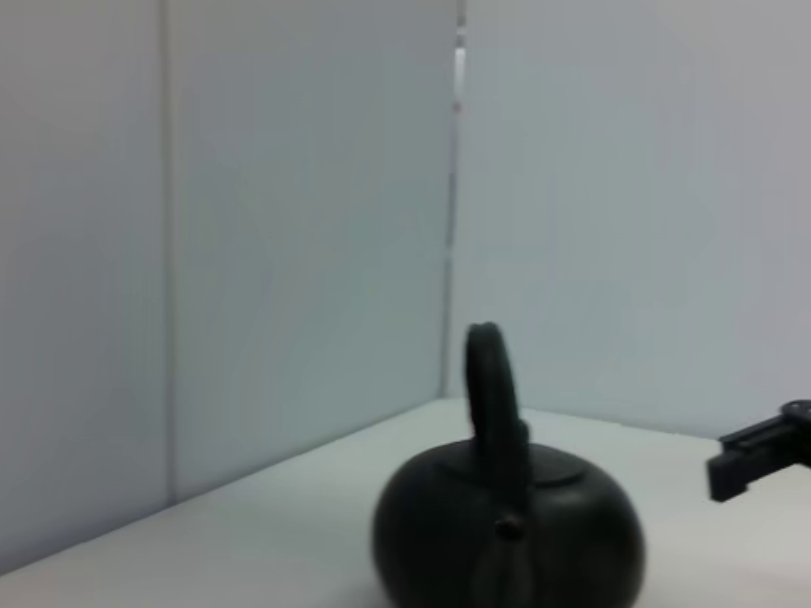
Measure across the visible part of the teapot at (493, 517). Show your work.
True size ~ 11.5 cm
Edge pixels: (389, 598), (574, 455)
Size in pixels = sqrt((574 - 389)**2 + (598 - 455)**2) = 234 px
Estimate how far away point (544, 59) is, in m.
0.89
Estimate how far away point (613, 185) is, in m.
0.88
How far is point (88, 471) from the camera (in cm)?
62.6
